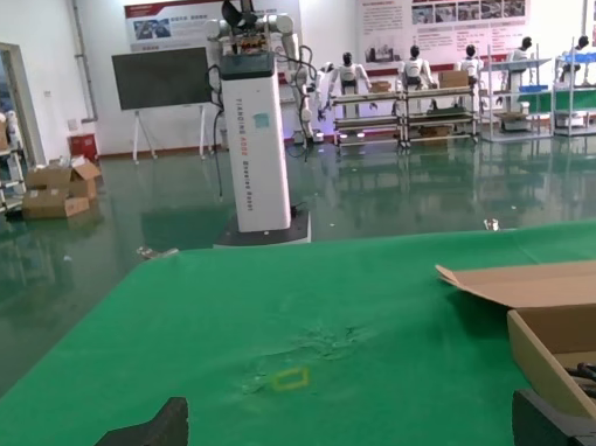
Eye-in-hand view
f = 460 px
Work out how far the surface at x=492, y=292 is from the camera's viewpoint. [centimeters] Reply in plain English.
The camera is separated from the surface at x=492, y=292 by 59.8 cm.
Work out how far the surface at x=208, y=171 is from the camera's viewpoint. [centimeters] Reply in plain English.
The camera is separated from the surface at x=208, y=171 by 563.5 cm.
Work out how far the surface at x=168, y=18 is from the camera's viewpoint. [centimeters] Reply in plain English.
The camera is separated from the surface at x=168, y=18 by 647.9 cm.
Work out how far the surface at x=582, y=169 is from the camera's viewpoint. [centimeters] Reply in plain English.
The camera is separated from the surface at x=582, y=169 by 419.9 cm.
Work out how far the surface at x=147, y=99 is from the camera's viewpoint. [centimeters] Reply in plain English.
The camera is separated from the surface at x=147, y=99 by 662.5 cm.
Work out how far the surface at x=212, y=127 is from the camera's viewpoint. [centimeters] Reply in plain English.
The camera is separated from the surface at x=212, y=127 by 675.0 cm.
